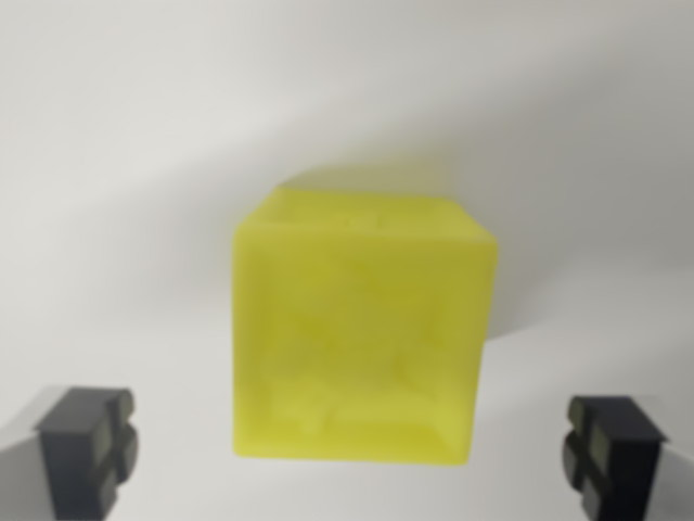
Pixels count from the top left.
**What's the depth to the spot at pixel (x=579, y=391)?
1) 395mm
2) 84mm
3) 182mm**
3)

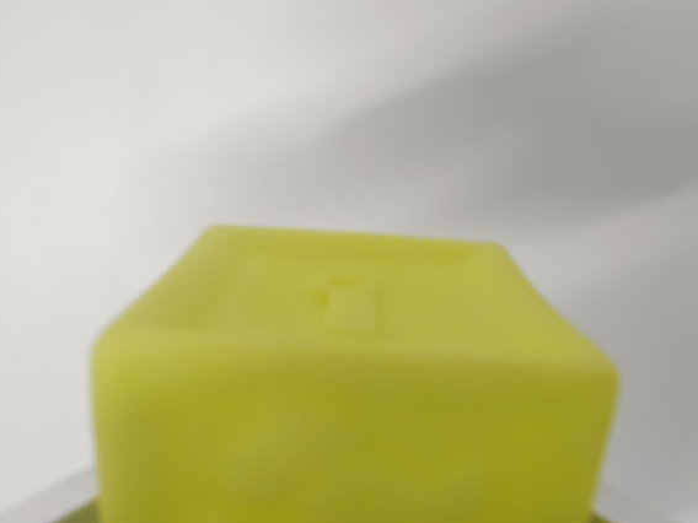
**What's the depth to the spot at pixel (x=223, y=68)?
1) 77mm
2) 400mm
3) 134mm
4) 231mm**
4)

